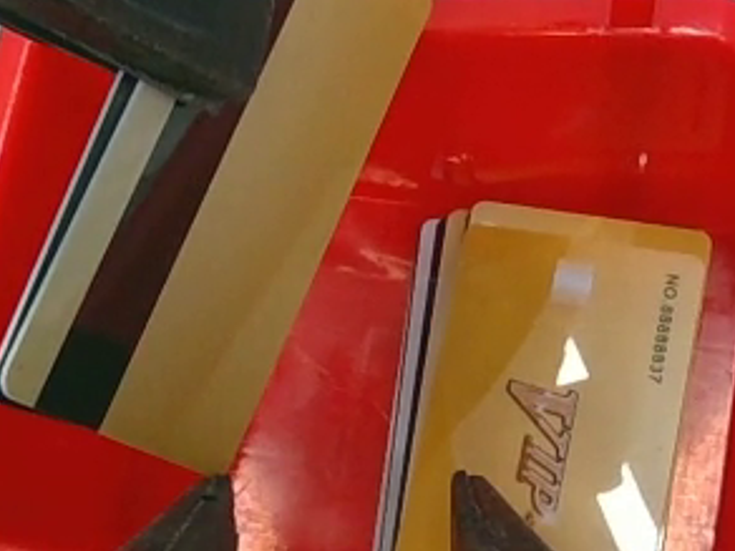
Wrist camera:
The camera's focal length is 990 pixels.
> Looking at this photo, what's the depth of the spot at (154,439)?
4.9 inches.
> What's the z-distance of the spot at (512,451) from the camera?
8.3 inches.
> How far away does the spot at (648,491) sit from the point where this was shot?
8.0 inches.
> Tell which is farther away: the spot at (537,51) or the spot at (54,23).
The spot at (537,51).
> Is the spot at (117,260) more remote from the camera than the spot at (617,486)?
No.
